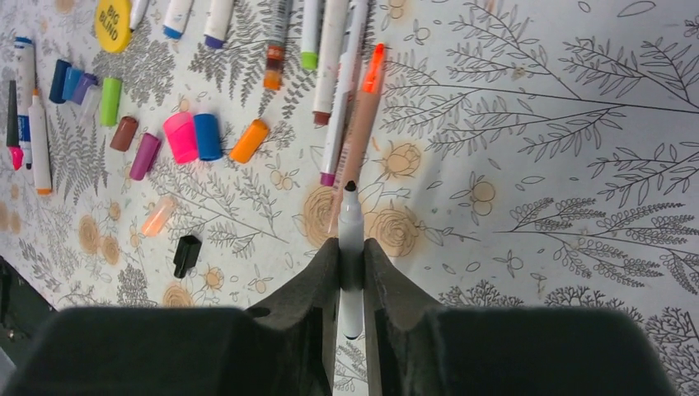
Can you tell how far the spot at x=165, y=67 is from the camera? Answer in a sentence. Answer: The spot at x=165, y=67 is at a depth of 27.9 centimeters.
I need to know if the spot at x=353, y=87 is closer than 39 centimeters to the camera. Write 1 for yes and 0 for no. Answer: 1
What's the range from the camera to the spot at x=659, y=153? Answer in a sentence. Answer: The camera sees the spot at x=659, y=153 at a depth of 13.9 centimeters.
